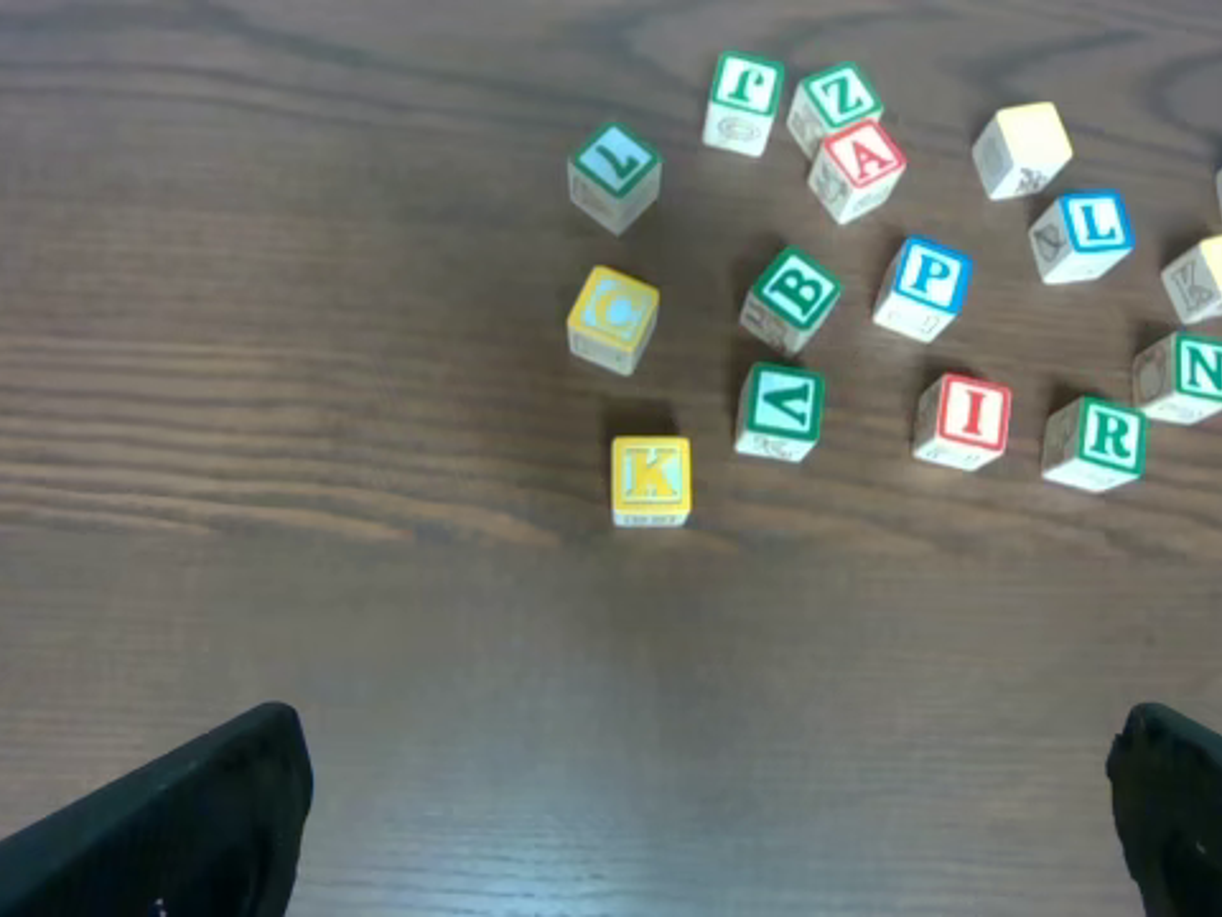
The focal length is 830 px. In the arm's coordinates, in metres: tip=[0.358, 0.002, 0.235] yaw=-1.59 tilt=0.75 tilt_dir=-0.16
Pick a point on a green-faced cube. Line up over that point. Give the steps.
Green-faced cube: at (614, 166)
Going straight down, the gripper lands at: (622, 716)
Offset right in the image ≈ -0.012 m
Offset up in the image ≈ 0.225 m
Image right, in the arm's axes = (cos(yaw), sin(yaw)) = (cos(-1.59), sin(-1.59)) = (-0.019, -1.000)
Image up, in the arm's axes = (-sin(yaw), cos(yaw)) = (1.000, -0.019)
Move = offset right × image right + offset up × image up = -0.012 × (-0.019, -1.000) + 0.225 × (1.000, -0.019) = (0.225, 0.008) m
New position = tip + move = (0.358, 0.002) + (0.225, 0.008) = (0.583, 0.010) m
Length of the move = √(0.225² + 0.008²) = 0.225 m
Lined up already (within 0.02 m)? 0.225 ≥ 0.02, so no
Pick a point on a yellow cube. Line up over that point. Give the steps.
Yellow cube: at (614, 309)
Going straight down, the gripper lands at: (622, 716)
Offset right in the image ≈ -0.009 m
Offset up in the image ≈ 0.159 m
Image right, in the arm's axes = (cos(yaw), sin(yaw)) = (cos(-1.59), sin(-1.59)) = (-0.019, -1.000)
Image up, in the arm's axes = (-sin(yaw), cos(yaw)) = (1.000, -0.019)
Move = offset right × image right + offset up × image up = -0.009 × (-0.019, -1.000) + 0.159 × (1.000, -0.019) = (0.159, 0.006) m
New position = tip + move = (0.358, 0.002) + (0.159, 0.006) = (0.517, 0.008) m
Length of the move = √(0.159² + 0.006²) = 0.159 m
Lined up already (within 0.02 m)? 0.159 ≥ 0.02, so no
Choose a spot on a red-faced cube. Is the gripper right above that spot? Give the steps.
Red-faced cube: at (961, 424)
Going straight down, the gripper lands at: (622, 716)
Offset right in the image ≈ 0.134 m
Offset up in the image ≈ 0.117 m
Image right, in the arm's axes = (cos(yaw), sin(yaw)) = (cos(-1.59), sin(-1.59)) = (-0.019, -1.000)
Image up, in the arm's axes = (-sin(yaw), cos(yaw)) = (1.000, -0.019)
Move = offset right × image right + offset up × image up = 0.134 × (-0.019, -1.000) + 0.117 × (1.000, -0.019) = (0.114, -0.136) m
New position = tip + move = (0.358, 0.002) + (0.114, -0.136) = (0.472, -0.134) m
Length of the move = √(0.114² + (-0.136)²) = 0.177 m
Lined up (within 0.02 m)? 0.177 ≥ 0.02, so no
